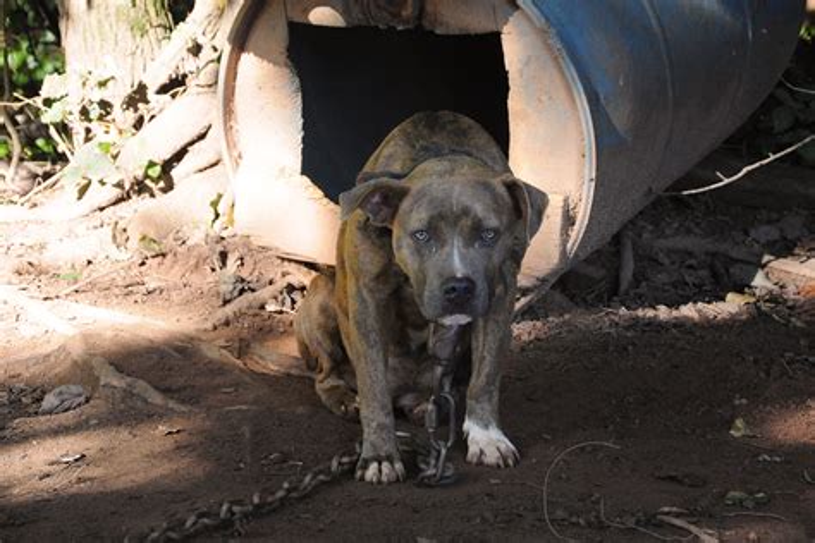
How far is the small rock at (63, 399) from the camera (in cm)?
528.9
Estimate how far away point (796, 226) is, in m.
7.29
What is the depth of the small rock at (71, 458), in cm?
469.1
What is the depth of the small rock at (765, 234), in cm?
727.7
